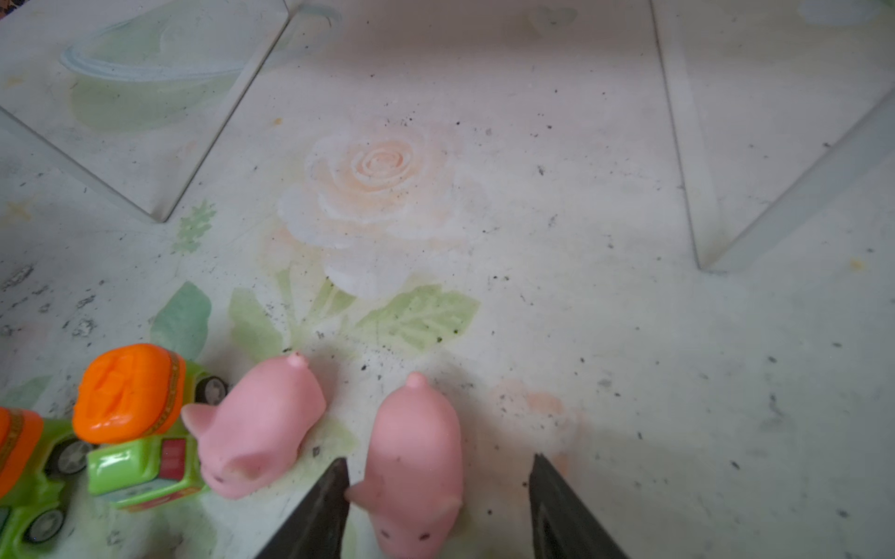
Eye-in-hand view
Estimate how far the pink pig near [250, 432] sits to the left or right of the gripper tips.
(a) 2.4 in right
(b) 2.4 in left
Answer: (b) 2.4 in left
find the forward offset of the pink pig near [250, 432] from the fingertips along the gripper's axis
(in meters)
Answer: 0.011 m
